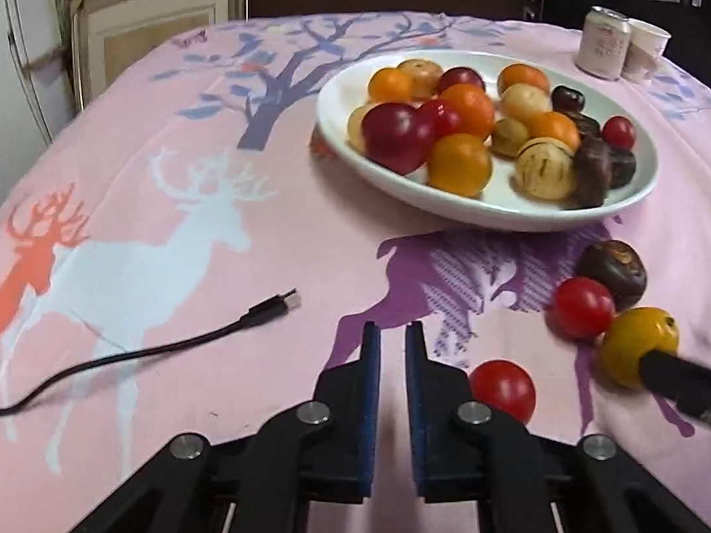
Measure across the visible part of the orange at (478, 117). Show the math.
Real span ≈ 4.1 cm
Endpoints: (456, 84), (490, 135)
Span in pixels = √((490 − 456)² + (135 − 84)²) = 61 px
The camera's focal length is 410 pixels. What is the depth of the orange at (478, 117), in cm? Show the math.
Depth = focal length × real span ÷ span in pixels = 410 × 4.1 ÷ 61 = 27.6 cm
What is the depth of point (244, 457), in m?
0.065
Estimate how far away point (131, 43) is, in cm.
96.5
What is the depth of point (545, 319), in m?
0.187
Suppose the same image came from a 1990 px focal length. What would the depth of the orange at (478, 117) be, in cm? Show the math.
Depth = focal length × real span ÷ span in pixels = 1990 × 4.1 ÷ 61 = 133.8 cm
